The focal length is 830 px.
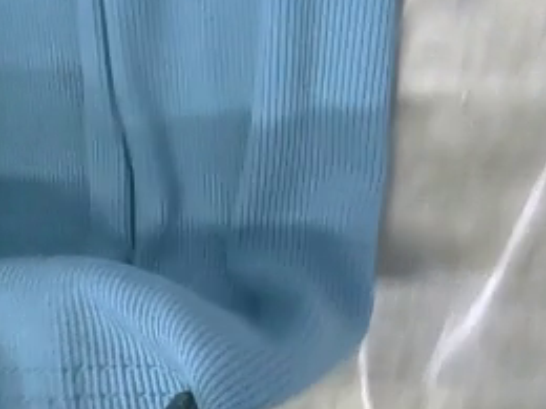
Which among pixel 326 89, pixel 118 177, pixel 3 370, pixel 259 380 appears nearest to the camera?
pixel 259 380

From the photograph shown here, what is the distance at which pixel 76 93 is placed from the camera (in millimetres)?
215

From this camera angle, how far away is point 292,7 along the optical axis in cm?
18.9

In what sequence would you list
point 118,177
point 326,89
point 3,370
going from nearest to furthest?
point 3,370 < point 326,89 < point 118,177

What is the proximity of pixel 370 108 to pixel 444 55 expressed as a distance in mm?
19

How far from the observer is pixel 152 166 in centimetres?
21.1

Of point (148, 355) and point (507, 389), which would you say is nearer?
point (148, 355)

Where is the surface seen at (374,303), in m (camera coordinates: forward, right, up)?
(0.208, 0.026, -0.025)

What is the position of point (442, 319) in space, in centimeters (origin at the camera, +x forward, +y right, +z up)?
(20.3, 4.1, -2.9)

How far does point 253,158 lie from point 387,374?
0.217 ft

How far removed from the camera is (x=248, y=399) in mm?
141

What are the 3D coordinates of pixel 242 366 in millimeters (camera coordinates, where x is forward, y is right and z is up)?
(147, -6, -29)

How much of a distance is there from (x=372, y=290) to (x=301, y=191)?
3.0 cm

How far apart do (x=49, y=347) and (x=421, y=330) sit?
0.092 meters

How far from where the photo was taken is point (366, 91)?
19.0cm

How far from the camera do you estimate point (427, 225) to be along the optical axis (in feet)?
0.647

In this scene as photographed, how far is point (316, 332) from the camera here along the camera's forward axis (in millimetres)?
184

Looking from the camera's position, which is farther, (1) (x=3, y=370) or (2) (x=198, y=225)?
(2) (x=198, y=225)

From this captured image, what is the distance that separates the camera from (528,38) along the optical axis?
178mm

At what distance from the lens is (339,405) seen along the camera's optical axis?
0.725 ft

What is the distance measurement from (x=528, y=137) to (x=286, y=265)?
0.061 metres

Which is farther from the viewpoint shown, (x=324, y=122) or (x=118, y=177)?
(x=118, y=177)
